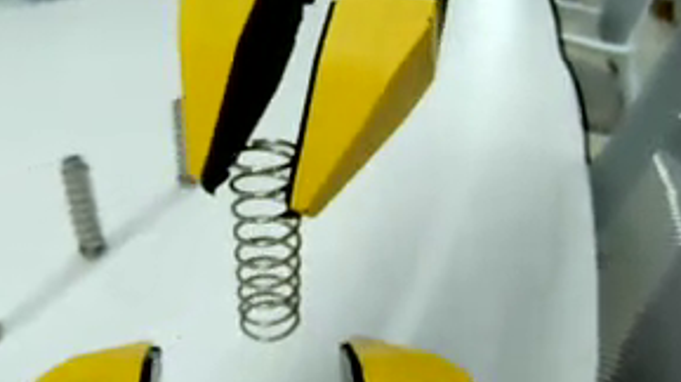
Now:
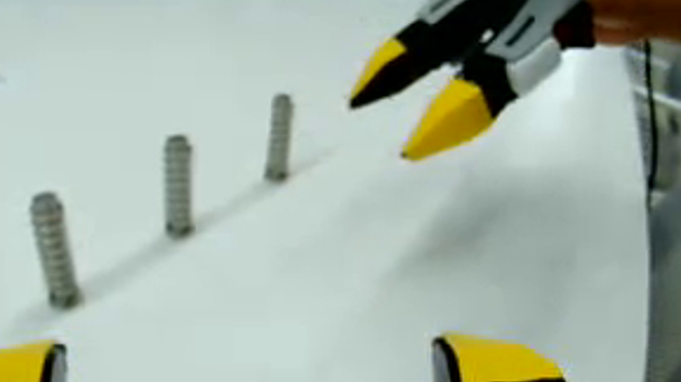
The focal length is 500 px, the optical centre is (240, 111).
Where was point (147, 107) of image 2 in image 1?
[54, 125]
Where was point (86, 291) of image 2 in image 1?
[5, 324]
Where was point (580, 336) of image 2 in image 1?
[523, 307]
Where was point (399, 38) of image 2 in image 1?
moved
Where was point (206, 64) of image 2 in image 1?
[118, 71]
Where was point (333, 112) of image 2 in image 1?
hidden
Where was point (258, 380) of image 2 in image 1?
out of view
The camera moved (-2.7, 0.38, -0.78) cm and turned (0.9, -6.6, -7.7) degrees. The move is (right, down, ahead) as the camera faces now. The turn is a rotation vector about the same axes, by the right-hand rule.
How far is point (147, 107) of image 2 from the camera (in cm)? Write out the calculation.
In image 1: (54, 125)
Lens distortion: too large to triangulate
Estimated depth ~ 43.5 cm
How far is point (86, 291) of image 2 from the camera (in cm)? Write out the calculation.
In image 1: (5, 324)
Lens distortion: too large to triangulate
Estimated depth ~ 22.2 cm
